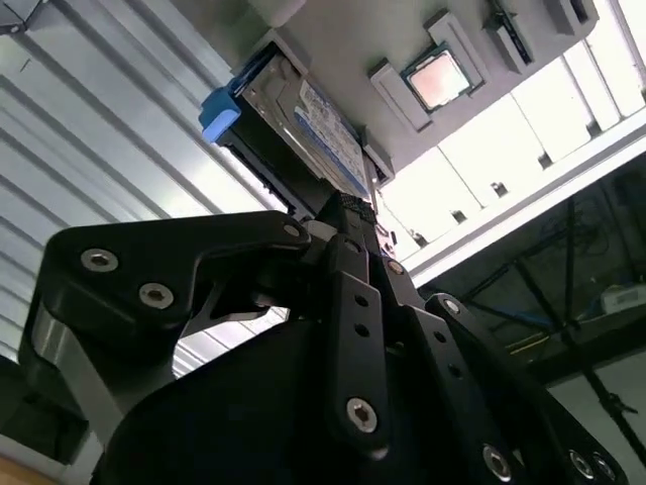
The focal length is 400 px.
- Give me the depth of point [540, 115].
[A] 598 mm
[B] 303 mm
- B
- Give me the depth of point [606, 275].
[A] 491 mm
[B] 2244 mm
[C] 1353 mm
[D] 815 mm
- C
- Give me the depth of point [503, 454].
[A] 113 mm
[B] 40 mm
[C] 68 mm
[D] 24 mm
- C
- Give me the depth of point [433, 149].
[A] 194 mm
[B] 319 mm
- B
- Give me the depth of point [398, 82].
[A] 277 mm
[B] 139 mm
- A
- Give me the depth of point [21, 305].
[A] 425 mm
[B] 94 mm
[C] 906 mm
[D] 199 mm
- A
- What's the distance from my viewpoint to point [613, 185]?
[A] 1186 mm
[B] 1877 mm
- A
